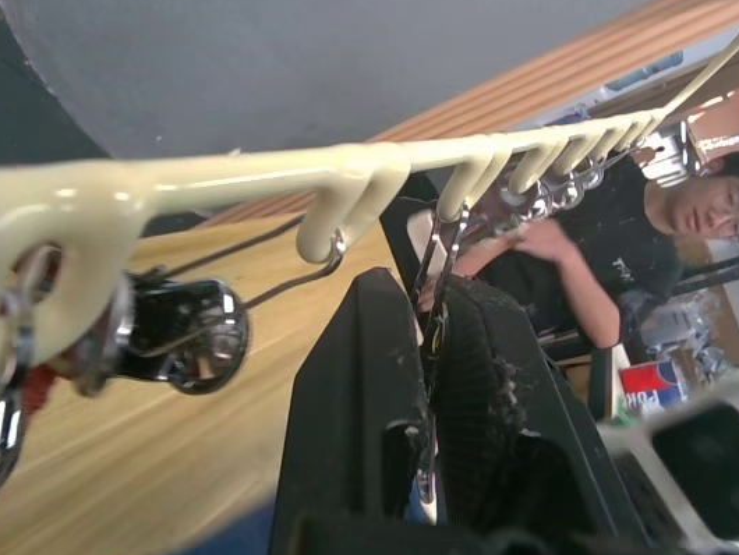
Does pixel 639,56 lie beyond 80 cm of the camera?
No

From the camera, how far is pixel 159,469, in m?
~0.331 m

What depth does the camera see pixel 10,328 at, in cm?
~7.1 cm

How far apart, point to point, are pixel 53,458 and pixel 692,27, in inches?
~20.0 in

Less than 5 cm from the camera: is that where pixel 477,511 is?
No

